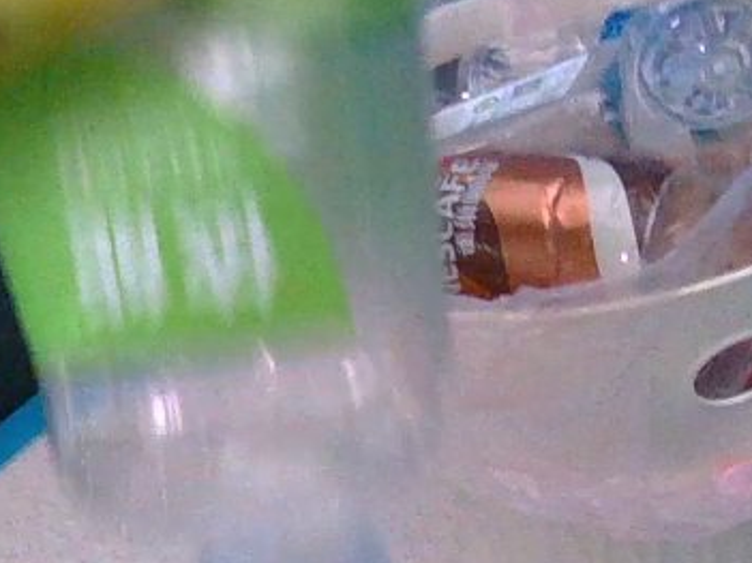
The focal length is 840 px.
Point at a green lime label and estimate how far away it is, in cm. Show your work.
Location: (157, 238)
Endpoints: (118, 51), (189, 354)
Span in pixels = sqrt((189 - 118)**2 + (354 - 51)**2) = 311 px
Actual span ~ 3.8 cm
Distance from the camera = focal length * actual span / span in pixels = 840 * 3.8 / 311 = 10.3 cm
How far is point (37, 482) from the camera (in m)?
0.70
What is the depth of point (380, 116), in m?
0.11
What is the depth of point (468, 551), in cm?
38.8
